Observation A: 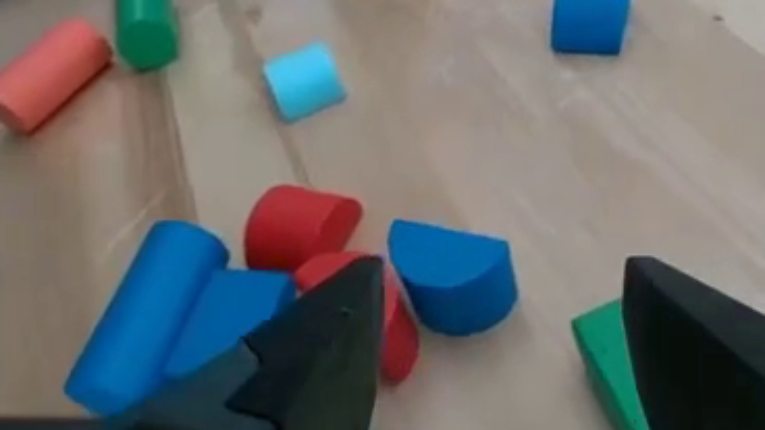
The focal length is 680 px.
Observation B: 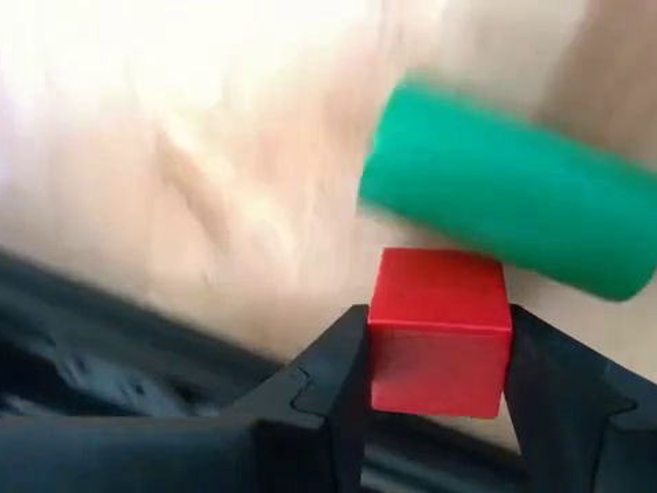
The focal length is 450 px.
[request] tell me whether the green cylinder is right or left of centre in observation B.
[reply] right
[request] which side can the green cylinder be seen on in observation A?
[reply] left
